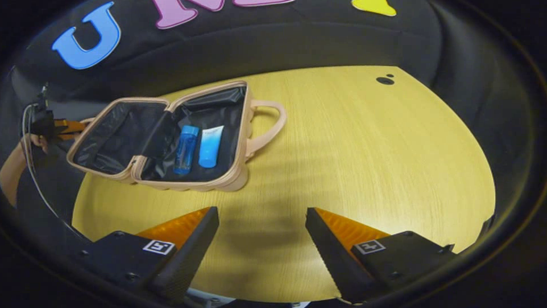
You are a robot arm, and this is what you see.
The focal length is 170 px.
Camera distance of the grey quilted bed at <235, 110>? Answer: not in view
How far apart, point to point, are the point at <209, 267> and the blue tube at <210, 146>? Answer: 27 cm
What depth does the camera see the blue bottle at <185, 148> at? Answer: 34 cm
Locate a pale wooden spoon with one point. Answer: can't see any pale wooden spoon
